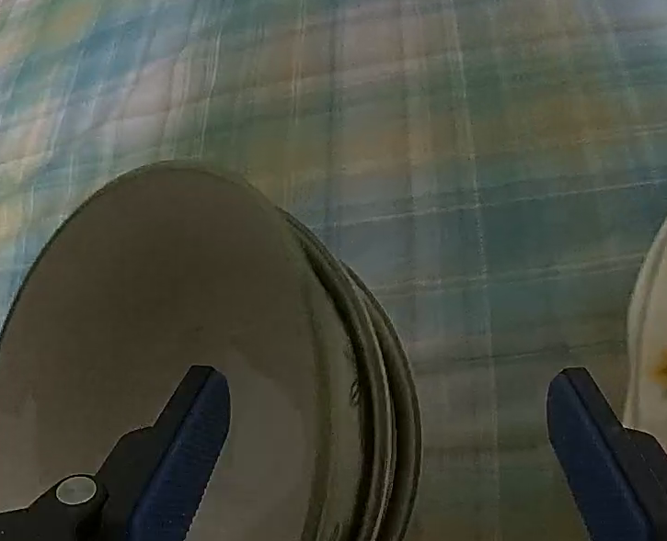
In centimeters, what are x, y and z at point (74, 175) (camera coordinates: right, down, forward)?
(-14.8, -5.1, 29.5)

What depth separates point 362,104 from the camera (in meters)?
0.246

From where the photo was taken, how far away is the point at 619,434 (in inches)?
3.35

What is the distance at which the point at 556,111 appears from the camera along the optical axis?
21.5cm

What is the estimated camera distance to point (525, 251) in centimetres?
19.9

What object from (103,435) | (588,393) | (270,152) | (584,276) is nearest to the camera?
(588,393)

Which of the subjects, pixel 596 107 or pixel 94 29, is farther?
pixel 94 29

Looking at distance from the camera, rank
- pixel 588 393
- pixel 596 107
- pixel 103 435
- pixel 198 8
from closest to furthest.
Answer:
pixel 588 393, pixel 103 435, pixel 596 107, pixel 198 8

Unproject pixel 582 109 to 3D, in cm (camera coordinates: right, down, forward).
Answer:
(10.2, -6.6, 21.0)

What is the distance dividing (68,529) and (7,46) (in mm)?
456

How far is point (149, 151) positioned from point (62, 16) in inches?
7.96

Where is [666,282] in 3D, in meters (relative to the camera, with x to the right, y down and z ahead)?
(0.094, 0.005, 0.142)

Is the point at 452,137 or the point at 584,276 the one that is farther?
the point at 452,137

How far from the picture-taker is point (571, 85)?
216mm

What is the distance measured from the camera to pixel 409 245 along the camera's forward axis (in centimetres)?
21.5

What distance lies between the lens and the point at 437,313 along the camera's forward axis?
7.95 inches

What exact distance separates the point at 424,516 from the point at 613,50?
207mm

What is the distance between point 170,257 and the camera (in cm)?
13.6

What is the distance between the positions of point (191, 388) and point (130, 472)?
0.95 inches

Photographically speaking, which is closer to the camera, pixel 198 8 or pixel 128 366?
pixel 128 366

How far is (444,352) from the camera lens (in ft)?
0.645

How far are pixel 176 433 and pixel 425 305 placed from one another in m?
0.128

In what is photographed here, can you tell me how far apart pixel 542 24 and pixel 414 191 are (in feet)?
0.341
